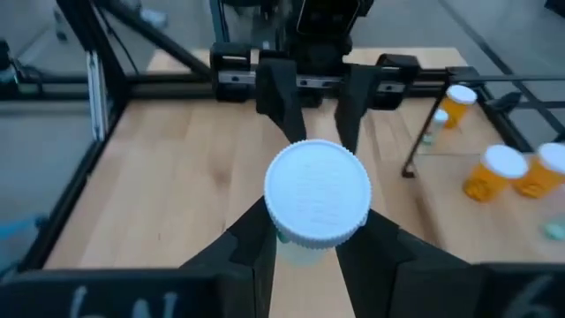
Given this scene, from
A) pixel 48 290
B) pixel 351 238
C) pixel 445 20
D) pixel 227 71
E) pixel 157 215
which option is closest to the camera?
pixel 48 290

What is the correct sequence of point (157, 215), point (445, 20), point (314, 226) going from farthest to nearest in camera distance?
point (445, 20) → point (157, 215) → point (314, 226)

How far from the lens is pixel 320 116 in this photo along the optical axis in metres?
0.54

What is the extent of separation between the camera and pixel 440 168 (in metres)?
0.41

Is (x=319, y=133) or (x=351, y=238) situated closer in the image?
(x=351, y=238)

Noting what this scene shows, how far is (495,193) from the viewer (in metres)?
0.36

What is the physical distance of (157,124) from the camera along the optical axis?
0.54 metres

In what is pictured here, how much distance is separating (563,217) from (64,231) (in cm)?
66.3

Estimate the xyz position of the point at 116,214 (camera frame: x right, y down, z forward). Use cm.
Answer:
(-24.6, 8.9, 42.1)

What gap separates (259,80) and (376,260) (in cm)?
19.8

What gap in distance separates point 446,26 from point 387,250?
2.76 metres

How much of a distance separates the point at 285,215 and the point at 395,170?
0.43 m

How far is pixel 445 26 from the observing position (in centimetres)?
226.4

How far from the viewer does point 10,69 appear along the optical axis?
0.57m

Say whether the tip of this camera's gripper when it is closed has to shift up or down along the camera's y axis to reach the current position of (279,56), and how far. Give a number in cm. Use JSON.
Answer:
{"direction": "up", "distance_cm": 10.0}

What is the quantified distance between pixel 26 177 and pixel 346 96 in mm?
1750

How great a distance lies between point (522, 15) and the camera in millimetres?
2543

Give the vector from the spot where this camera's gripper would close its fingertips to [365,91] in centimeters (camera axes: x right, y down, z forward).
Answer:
(5.6, -6.9, 12.0)

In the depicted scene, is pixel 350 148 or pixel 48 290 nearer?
pixel 48 290

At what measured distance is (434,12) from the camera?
2381 mm

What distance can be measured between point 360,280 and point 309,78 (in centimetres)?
20.1

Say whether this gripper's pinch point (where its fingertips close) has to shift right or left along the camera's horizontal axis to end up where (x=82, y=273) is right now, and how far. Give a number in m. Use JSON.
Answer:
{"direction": "left", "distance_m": 0.035}

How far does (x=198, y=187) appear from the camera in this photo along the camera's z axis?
448mm

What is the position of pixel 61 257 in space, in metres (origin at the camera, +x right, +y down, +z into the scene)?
(-0.299, 0.140, 0.381)

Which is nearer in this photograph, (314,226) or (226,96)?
(314,226)

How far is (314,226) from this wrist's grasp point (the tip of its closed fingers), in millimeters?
43

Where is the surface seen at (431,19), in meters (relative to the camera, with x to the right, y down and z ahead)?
(1.208, -1.090, 2.293)
